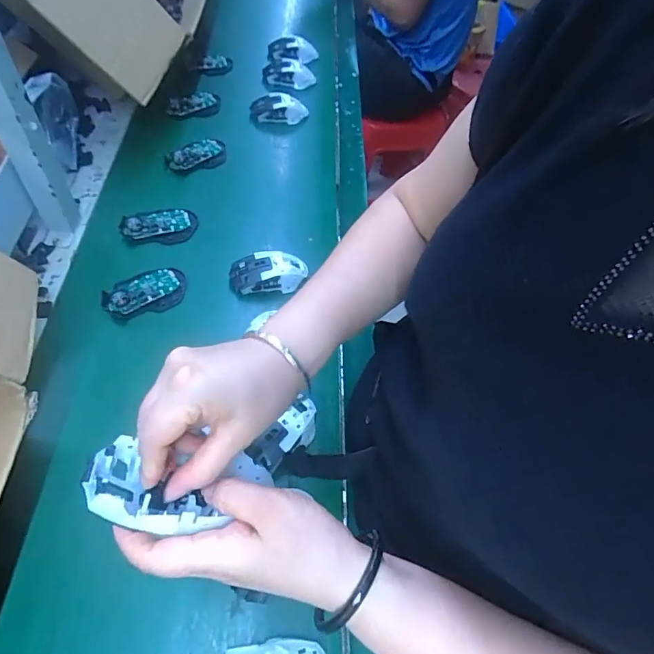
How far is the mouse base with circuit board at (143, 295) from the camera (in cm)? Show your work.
Edge pixels: (102, 306), (186, 282)
Actual size ≈ 12.6 cm
Apparent size = √((186 - 102)² + (306 - 282)²) = 87 px
Focal length ≈ 450 px
Distance = focal length × actual size / apparent size = 450 × 12.6 / 87 = 65.2 cm
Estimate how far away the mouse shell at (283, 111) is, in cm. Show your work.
Edge pixels: (250, 108), (309, 112)
Actual size ≈ 12.0 cm
Apparent size = √((309 - 250)² + (112 - 108)²) = 59 px
Distance = focal length × actual size / apparent size = 450 × 12.0 / 59 = 91.5 cm
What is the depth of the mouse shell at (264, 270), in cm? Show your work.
Edge pixels: (229, 274), (309, 271)
Actual size ≈ 11.9 cm
Apparent size = √((309 - 229)² + (274 - 271)²) = 80 px
Distance = focal length × actual size / apparent size = 450 × 11.9 / 80 = 66.9 cm
